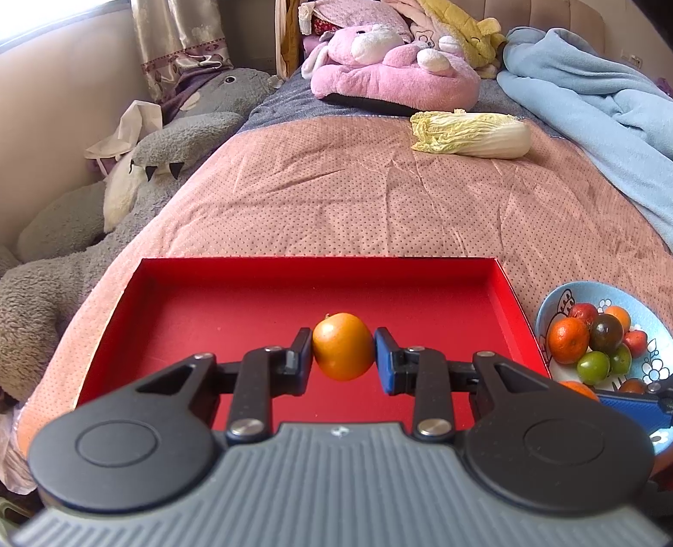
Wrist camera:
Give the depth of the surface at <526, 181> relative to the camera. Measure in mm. 415 millimetres
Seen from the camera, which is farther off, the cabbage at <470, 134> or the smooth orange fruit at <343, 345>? the cabbage
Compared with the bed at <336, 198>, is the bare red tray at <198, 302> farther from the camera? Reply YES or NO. NO
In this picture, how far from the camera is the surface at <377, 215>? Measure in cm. 36.7 centimetres
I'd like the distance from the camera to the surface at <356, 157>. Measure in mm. 462 millimetres
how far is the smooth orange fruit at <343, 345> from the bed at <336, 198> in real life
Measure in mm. 279 millimetres
